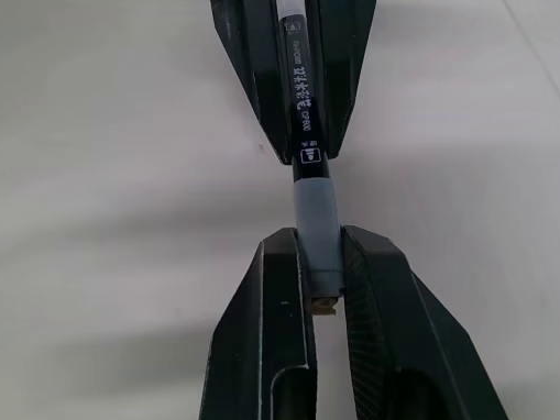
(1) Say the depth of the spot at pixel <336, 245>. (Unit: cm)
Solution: 9.4 centimeters
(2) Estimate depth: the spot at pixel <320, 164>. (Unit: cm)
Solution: 10.4 centimeters
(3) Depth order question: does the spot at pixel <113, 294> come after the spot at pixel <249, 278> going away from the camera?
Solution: yes
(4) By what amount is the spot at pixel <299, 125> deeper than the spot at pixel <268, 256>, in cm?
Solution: 3.1 centimeters
